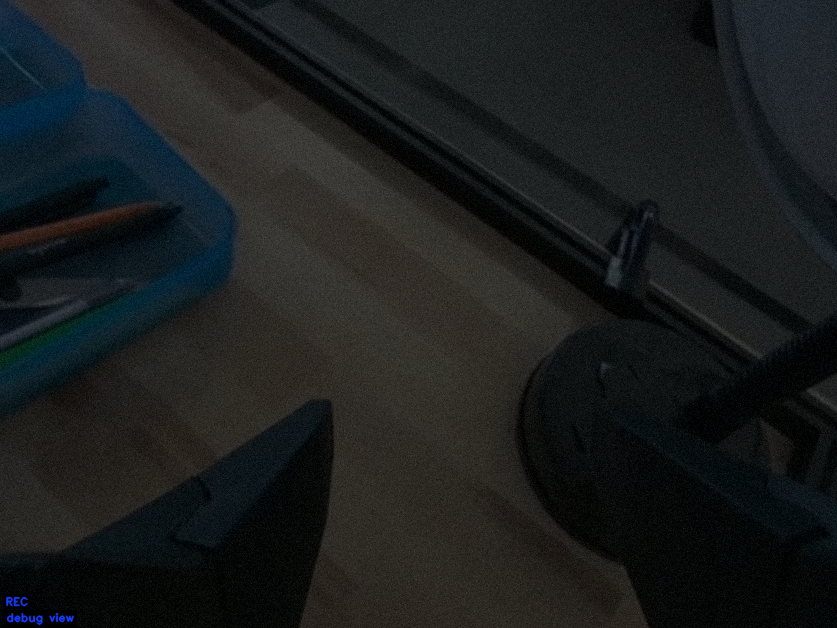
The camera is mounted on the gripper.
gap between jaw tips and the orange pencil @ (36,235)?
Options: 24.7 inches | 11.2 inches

11.2 inches

